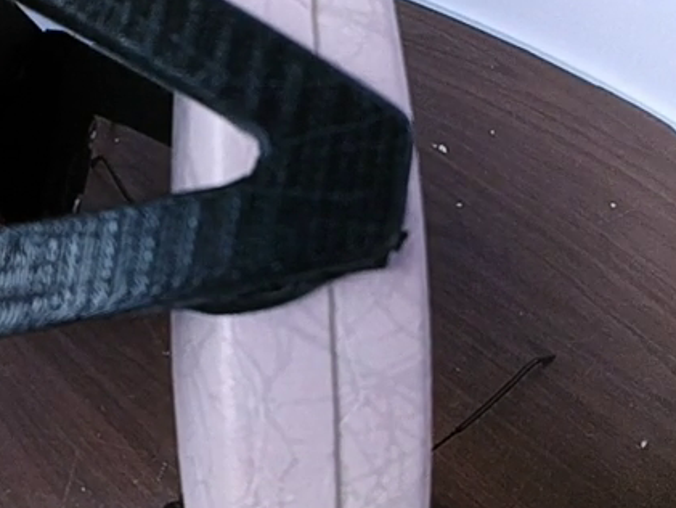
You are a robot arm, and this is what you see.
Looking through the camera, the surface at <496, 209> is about fifteen inches away.
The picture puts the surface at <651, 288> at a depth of thirteen inches.
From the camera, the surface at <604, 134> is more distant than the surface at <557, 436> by five inches.
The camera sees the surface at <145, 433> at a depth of eleven inches.
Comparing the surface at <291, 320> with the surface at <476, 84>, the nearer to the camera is the surface at <291, 320>.
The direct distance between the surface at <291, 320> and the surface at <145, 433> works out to ten inches.
